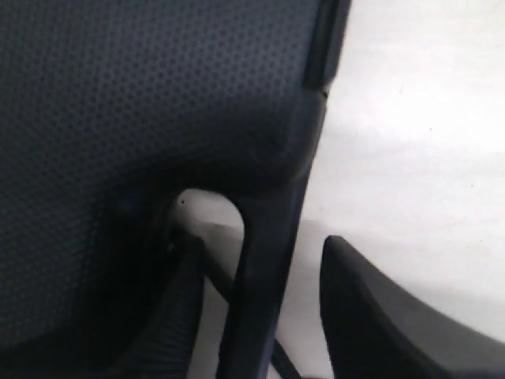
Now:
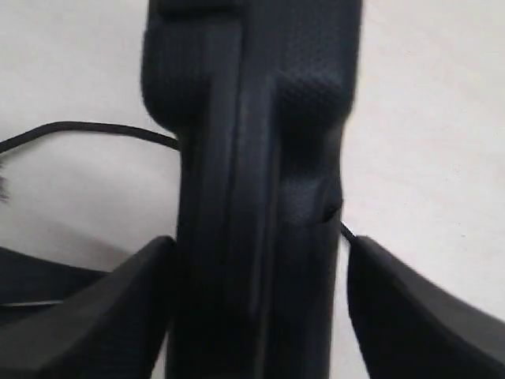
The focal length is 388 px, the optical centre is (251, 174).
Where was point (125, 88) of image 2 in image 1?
out of view
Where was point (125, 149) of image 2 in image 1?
out of view
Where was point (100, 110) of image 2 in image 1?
out of view
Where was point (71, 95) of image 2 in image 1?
out of view
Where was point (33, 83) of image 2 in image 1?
out of view
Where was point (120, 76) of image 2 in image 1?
out of view
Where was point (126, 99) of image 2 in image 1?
out of view
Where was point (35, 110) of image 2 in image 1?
out of view
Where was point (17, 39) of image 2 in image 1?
out of view
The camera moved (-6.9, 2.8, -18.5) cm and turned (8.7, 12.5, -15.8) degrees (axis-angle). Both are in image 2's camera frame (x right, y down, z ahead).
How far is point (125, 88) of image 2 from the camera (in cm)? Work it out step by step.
In image 1: out of view, so can't triangulate
Depth ≈ 27.1 cm
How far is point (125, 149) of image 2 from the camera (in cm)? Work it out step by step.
In image 1: out of view, so can't triangulate
Depth ≈ 26.8 cm
